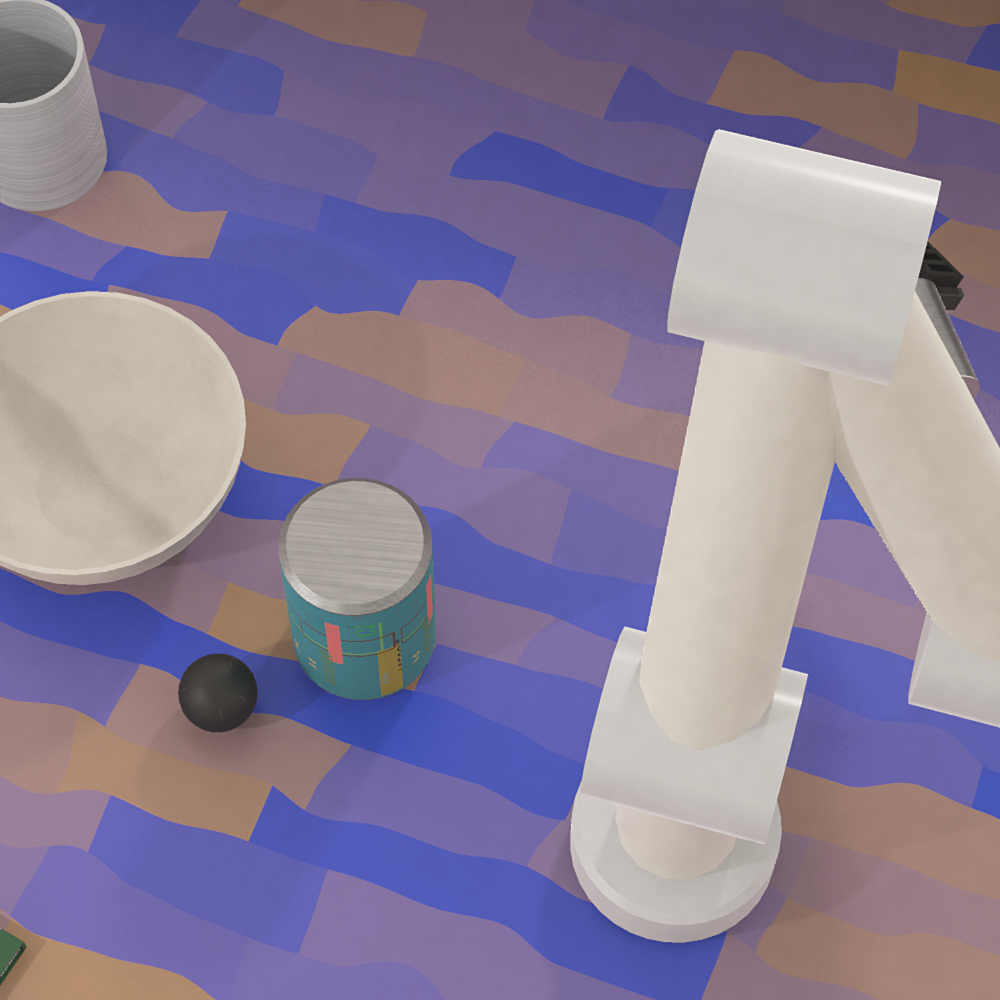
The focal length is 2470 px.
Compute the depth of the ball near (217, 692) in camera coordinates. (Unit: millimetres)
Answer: ~1224 mm
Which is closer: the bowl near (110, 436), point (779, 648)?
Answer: point (779, 648)
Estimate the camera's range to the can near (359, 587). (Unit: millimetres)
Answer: ~1172 mm
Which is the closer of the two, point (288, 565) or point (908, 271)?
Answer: point (908, 271)
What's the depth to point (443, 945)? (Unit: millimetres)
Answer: ~1204 mm
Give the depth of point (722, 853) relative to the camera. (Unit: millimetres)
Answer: ~1174 mm
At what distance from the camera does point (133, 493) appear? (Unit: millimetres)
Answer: ~1315 mm
